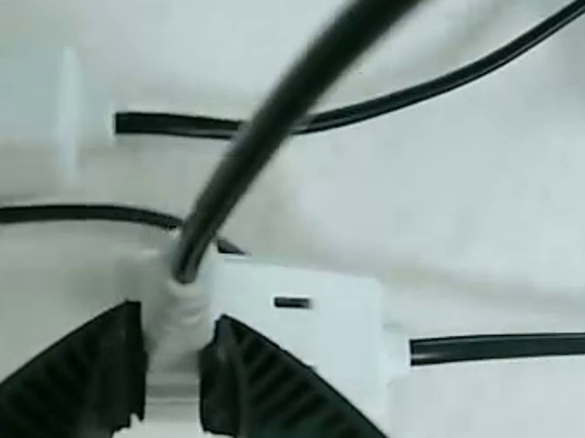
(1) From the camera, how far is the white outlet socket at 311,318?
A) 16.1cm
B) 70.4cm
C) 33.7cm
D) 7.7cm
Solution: A
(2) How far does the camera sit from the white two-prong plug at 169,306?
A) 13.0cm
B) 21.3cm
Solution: A
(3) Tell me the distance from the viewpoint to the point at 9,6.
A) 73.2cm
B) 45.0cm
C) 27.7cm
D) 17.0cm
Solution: D
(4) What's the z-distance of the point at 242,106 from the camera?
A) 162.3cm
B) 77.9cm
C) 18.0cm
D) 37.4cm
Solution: C
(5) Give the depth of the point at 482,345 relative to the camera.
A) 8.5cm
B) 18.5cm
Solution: B
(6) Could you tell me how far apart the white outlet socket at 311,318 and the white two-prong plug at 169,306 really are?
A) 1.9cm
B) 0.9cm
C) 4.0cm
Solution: C
